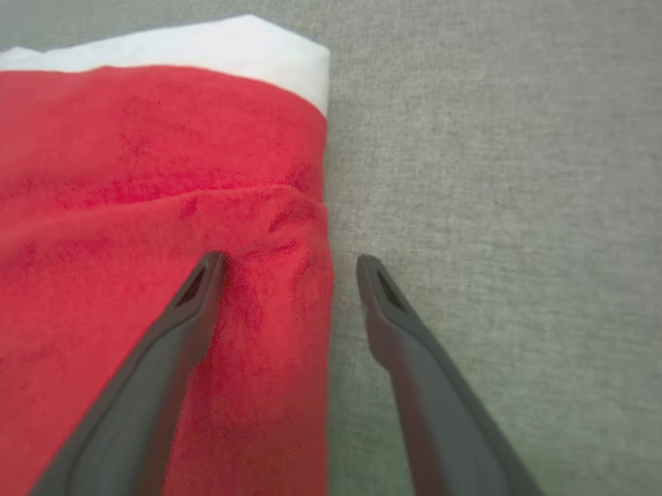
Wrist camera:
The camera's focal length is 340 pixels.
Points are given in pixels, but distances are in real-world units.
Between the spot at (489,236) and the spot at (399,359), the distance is 6 cm.
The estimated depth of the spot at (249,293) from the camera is 10 cm.
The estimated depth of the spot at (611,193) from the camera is 11 cm.
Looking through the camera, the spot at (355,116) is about 14 cm away.
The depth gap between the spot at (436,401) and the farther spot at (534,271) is 4 cm.
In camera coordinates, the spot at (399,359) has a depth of 7 cm.
